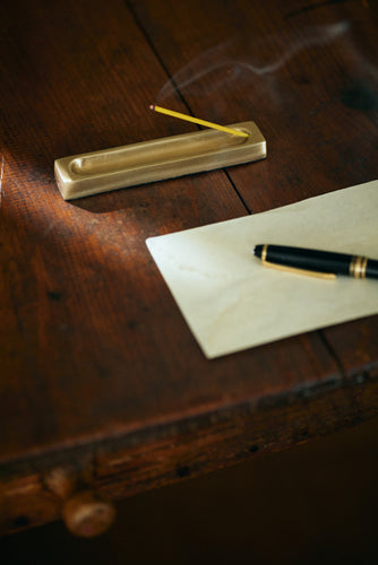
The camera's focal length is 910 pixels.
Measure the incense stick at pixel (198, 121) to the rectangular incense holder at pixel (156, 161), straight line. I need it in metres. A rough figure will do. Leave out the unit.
0.04
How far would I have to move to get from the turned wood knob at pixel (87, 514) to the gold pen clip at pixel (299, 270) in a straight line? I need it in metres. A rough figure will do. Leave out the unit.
0.17
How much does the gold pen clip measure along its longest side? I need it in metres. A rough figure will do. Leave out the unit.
0.04
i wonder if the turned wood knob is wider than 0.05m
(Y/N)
N.
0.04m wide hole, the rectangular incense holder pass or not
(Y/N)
Y.
